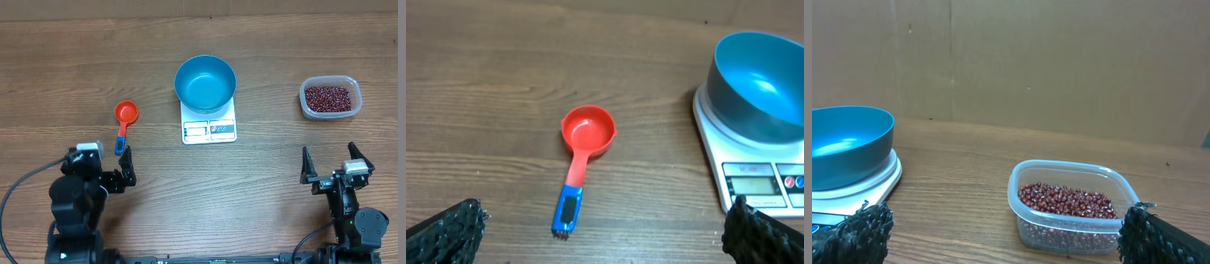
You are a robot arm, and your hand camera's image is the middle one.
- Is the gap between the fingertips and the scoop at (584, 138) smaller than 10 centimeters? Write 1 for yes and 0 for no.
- 0
